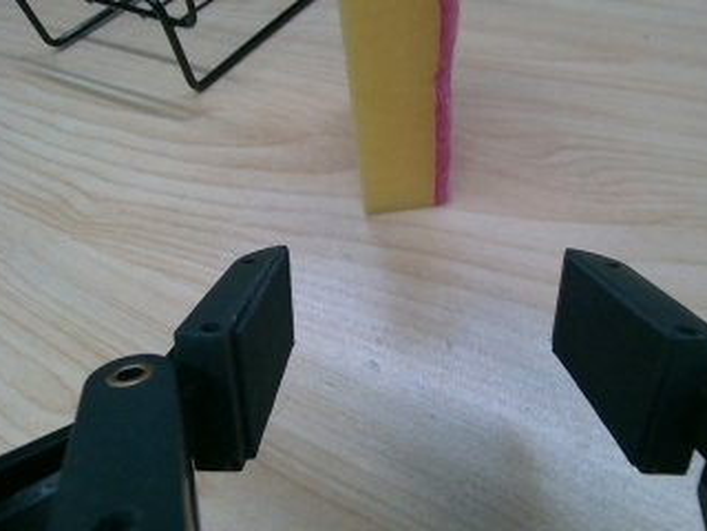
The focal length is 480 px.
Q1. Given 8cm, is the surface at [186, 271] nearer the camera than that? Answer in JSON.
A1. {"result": false}

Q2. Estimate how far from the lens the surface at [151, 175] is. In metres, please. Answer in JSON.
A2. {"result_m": 0.203}

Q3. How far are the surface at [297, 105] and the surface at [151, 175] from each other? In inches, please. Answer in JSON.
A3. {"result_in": 2.8}

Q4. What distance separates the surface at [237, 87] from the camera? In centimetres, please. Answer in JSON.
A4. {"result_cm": 23.4}

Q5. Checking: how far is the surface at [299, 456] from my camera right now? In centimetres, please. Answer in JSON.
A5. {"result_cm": 12.9}

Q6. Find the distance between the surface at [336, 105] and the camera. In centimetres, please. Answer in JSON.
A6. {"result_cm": 21.7}

